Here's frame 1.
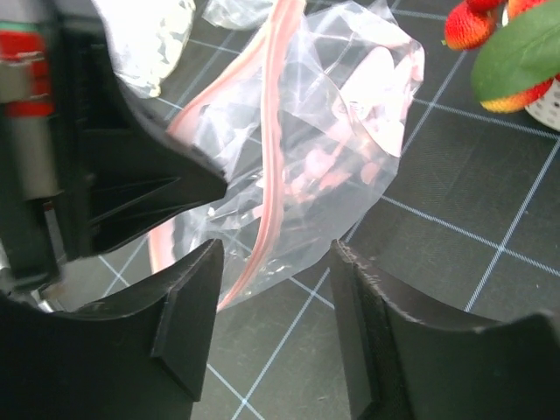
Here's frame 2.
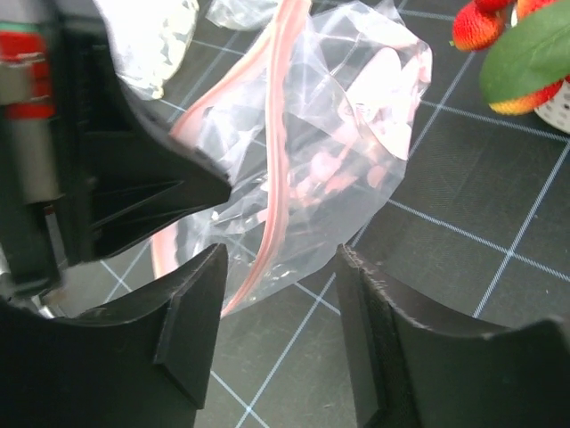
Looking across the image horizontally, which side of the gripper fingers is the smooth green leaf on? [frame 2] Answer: Right.
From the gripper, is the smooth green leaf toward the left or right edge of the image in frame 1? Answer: Right.
